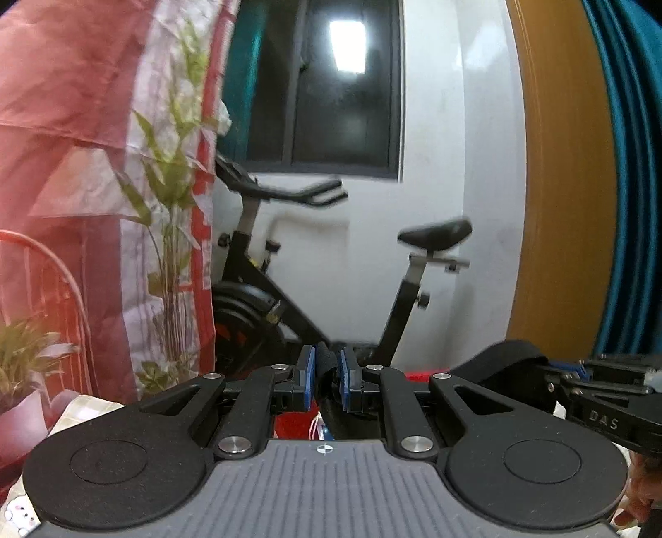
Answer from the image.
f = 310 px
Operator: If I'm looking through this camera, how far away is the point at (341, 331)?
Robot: 120.6 cm.
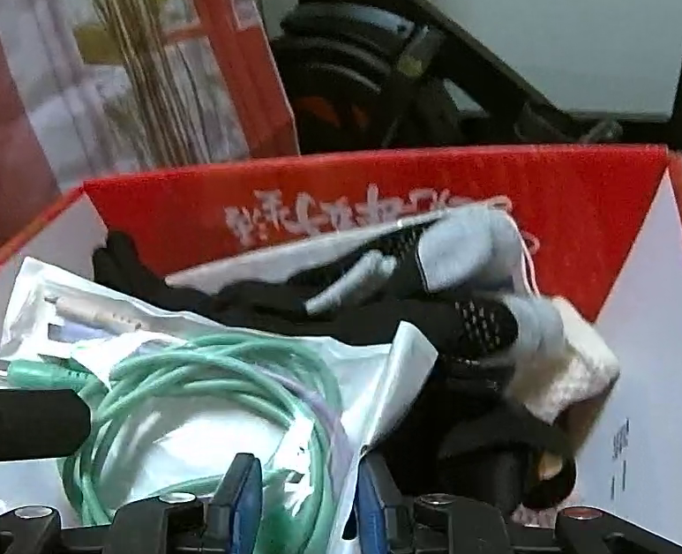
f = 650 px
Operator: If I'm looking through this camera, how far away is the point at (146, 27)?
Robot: 79.4 cm.
